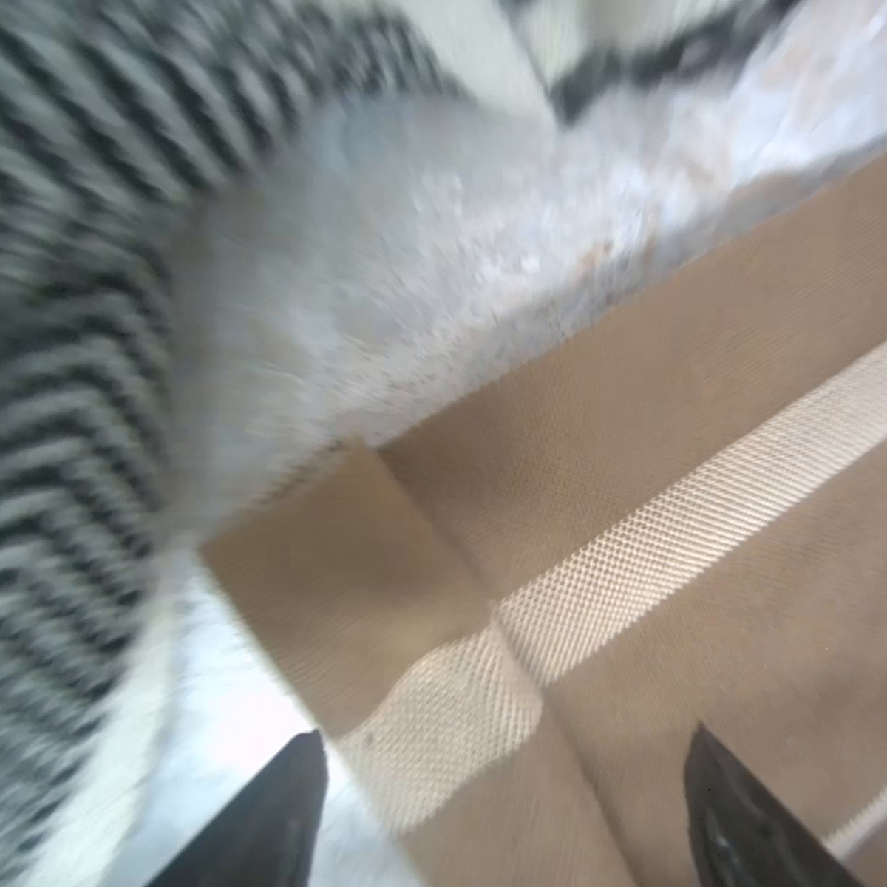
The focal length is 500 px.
[INFO] TCP vertical move in camera frame for the black-and-white houndstooth scarf: up
[INFO] the black-and-white houndstooth scarf distance along gripper axis: 2.9 cm
[INFO] the black-and-white houndstooth scarf side relative to gripper (left/right): left
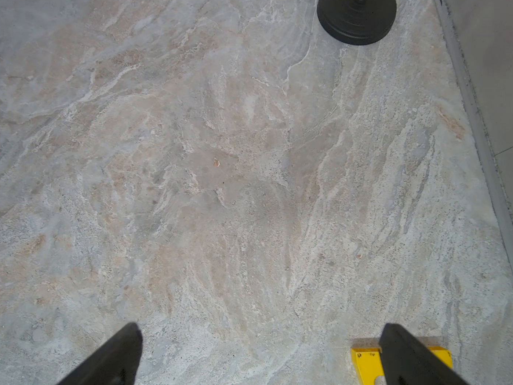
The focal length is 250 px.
[INFO] TCP vertical move in camera frame for the round black stand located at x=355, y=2: up
[INFO] the round black stand distance along gripper axis: 38.6 cm
[INFO] the round black stand side relative to gripper (left/right): right
